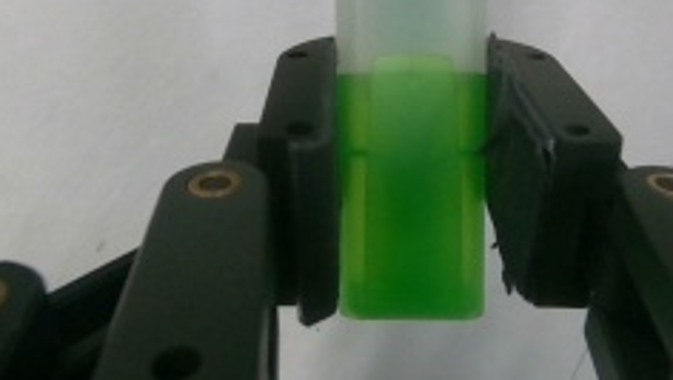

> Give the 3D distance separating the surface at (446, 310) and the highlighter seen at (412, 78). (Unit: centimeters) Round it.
4
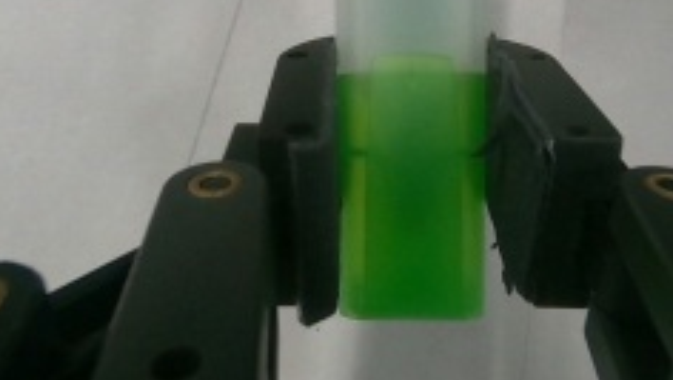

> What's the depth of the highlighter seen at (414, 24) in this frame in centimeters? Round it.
9
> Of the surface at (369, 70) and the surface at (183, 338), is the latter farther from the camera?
Nope.
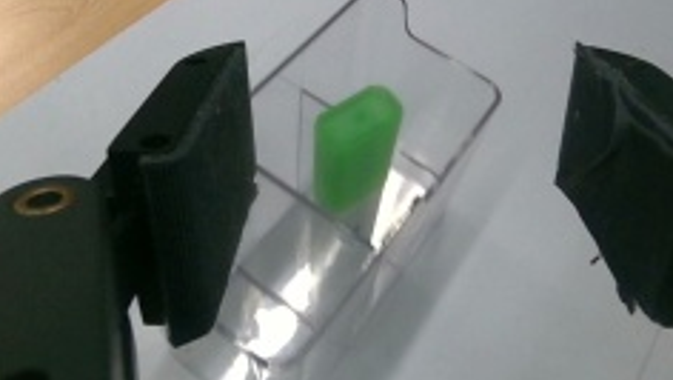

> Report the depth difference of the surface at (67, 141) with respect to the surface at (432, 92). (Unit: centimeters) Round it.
6
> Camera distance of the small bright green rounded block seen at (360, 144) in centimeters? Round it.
23
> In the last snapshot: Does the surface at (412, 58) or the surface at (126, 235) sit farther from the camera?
surface at (412, 58)
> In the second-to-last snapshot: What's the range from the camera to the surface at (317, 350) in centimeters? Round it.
15
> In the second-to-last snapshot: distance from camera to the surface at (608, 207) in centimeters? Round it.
8
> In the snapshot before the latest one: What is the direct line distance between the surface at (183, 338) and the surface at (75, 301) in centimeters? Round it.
2
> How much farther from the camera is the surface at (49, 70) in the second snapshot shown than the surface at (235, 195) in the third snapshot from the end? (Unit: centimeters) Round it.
9
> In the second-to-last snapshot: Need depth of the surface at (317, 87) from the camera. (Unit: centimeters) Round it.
9
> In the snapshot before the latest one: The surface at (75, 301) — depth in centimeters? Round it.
7
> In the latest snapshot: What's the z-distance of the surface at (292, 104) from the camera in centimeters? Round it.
22
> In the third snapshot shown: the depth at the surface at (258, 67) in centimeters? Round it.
33
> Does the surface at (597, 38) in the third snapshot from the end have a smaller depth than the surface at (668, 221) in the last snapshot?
Nope.
